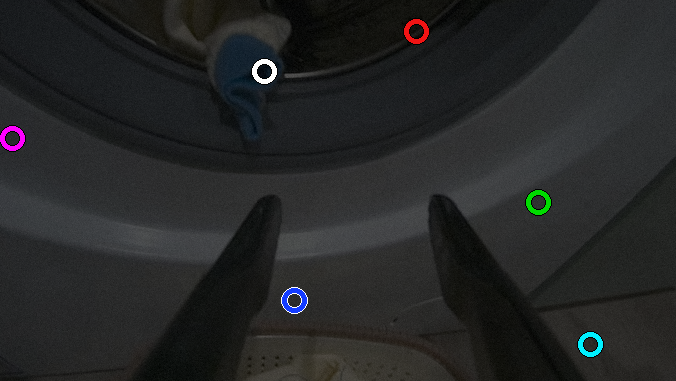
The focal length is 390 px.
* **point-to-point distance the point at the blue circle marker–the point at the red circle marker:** 24.2 cm.
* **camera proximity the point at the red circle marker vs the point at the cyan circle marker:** The point at the red circle marker.
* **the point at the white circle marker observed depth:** 19.4 cm.
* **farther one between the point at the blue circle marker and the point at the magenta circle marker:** The point at the blue circle marker.
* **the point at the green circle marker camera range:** 28.4 cm.
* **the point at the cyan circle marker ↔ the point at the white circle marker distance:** 60.9 cm.
